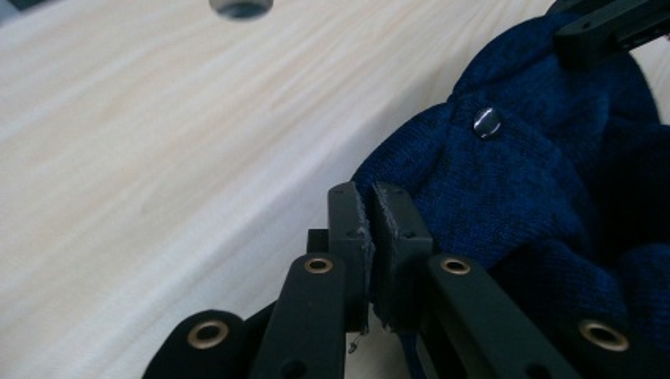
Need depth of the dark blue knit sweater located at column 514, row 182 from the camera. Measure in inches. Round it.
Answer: 4 inches
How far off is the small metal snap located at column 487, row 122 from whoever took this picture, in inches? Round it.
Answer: 4 inches
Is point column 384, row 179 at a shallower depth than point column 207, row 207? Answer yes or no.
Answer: yes
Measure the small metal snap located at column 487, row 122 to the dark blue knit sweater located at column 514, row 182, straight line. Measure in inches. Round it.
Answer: 1 inch
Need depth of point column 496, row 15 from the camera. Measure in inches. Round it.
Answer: 12 inches
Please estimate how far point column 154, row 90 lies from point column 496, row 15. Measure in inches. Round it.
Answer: 11 inches
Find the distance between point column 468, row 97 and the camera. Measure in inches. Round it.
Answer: 5 inches
